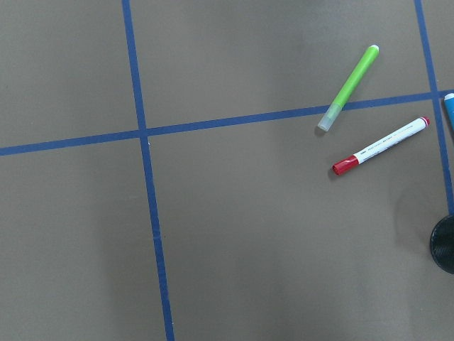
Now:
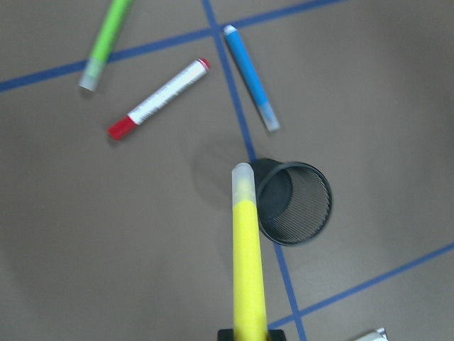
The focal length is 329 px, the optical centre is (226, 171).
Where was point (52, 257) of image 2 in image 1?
[263, 266]
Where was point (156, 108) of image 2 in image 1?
[377, 152]
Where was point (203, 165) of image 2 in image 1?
[405, 210]
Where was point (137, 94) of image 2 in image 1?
[360, 139]
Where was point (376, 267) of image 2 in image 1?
out of view
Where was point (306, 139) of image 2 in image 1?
out of view
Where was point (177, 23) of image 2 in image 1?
[403, 85]
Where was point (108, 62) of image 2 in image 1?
[342, 110]
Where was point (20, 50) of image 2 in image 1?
[278, 91]
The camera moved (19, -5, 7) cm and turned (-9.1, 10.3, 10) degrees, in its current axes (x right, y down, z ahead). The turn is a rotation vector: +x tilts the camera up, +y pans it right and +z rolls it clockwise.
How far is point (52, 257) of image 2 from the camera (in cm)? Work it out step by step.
Match in image 1: (263, 266)
Lens distortion: small
Corrected for the turn = (263, 266) rotated by (9.1, -10.3, -10) degrees = (214, 209)
Parallax in x = 214 - 52 = 162 px
Pixels from centre = 214 - 226 = -12 px
Depth = (focal length * move right - pixels from centre * move ahead) / parallax = (329 * 19 - (-12) * 7) / 162 = (6251 - (-84)) / 162 = 6335 / 162 = 39.1 cm
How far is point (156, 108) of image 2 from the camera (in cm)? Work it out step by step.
Match in image 1: (377, 152)
Lens distortion: small
Corrected for the turn = (377, 152) rotated by (9.1, -10.3, -10) degrees = (304, 81)
Parallax in x = 304 - 156 = 148 px
Pixels from centre = 304 - 226 = 78 px
Depth = (focal length * move right - pixels from centre * move ahead) / parallax = (329 * 19 - 78 * 7) / 148 = (6251 - 546) / 148 = 5705 / 148 = 38.5 cm
